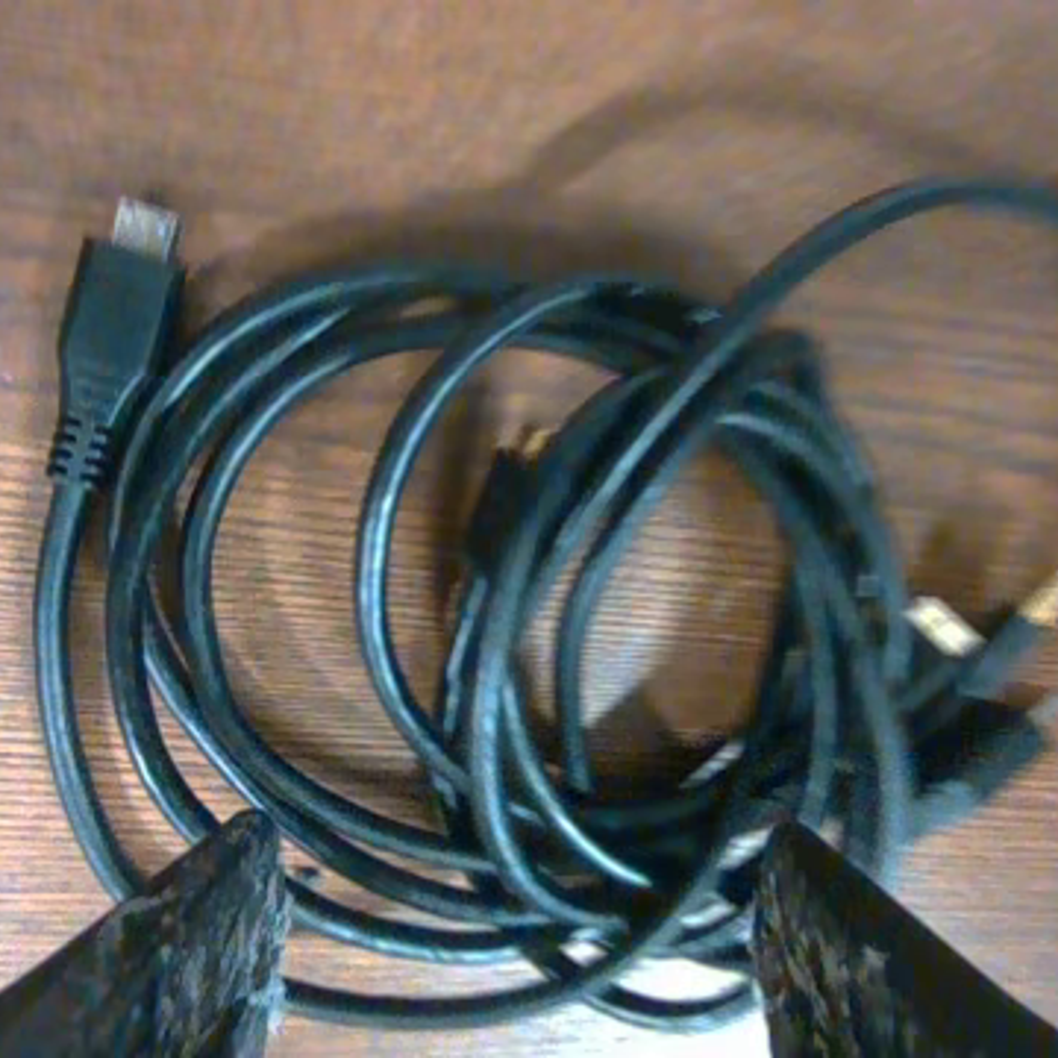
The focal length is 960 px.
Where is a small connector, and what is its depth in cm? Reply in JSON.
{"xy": [130, 277], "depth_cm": 14.9}
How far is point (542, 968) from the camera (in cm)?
18.0
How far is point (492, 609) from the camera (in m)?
0.15
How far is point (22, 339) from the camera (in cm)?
15.5
